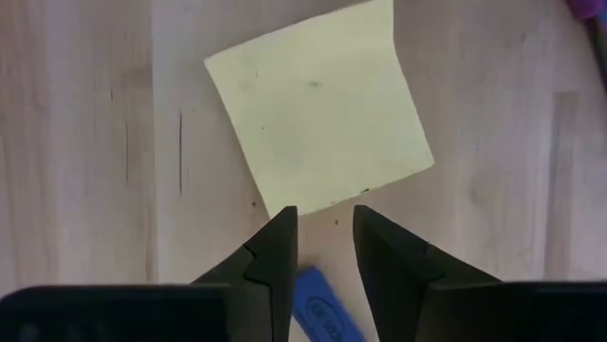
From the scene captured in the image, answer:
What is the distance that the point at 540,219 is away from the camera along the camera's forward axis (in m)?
0.142

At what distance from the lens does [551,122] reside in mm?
138

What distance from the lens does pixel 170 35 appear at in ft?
0.431

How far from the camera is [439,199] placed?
140 mm

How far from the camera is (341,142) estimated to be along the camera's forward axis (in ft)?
0.449

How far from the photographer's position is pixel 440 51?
0.134 metres

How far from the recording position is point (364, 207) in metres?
0.103

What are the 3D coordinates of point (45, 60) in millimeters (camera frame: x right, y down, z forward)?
(-111, -48, 131)

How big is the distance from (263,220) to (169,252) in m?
0.045

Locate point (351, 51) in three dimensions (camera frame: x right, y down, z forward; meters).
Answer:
(0.021, -0.051, 0.131)

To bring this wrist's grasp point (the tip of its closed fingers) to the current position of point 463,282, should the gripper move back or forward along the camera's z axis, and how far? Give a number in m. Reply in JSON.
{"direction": "back", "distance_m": 0.050}

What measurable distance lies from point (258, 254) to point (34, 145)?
0.130 m

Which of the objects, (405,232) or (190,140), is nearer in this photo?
(405,232)

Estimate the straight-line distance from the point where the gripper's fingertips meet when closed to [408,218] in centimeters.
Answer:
4.9

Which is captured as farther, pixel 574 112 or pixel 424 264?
pixel 574 112

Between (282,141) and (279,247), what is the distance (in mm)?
71

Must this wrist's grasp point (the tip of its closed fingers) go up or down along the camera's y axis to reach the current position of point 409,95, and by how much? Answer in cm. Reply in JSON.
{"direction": "up", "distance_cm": 5.2}

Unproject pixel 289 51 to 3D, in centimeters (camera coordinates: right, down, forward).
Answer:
(-0.5, -5.1, 13.1)

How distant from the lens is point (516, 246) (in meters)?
0.143

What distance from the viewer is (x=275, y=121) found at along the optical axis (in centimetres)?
13.5

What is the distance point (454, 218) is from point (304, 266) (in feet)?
0.238

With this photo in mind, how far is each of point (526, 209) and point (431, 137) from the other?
2.25 inches

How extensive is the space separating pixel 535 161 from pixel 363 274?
0.344 ft

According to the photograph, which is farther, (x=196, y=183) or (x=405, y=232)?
(x=196, y=183)

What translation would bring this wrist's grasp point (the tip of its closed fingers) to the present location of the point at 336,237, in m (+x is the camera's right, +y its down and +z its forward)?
(0.005, 0.012, 0.032)
